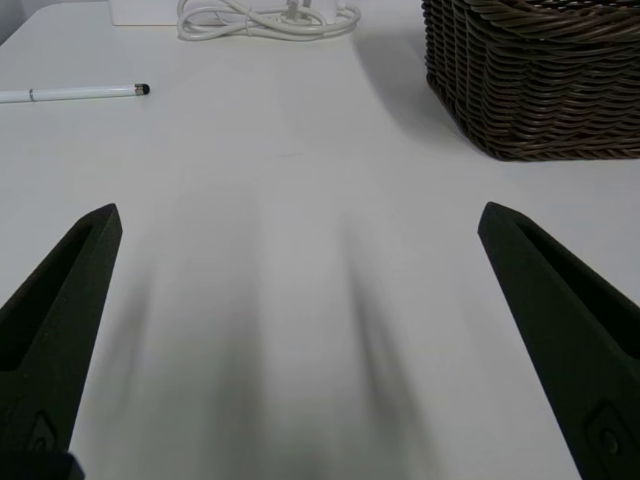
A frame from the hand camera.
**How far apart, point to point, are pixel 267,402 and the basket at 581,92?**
Approx. 10.0 inches.

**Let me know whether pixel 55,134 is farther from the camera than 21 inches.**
No.

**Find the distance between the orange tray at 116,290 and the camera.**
Not in the image.

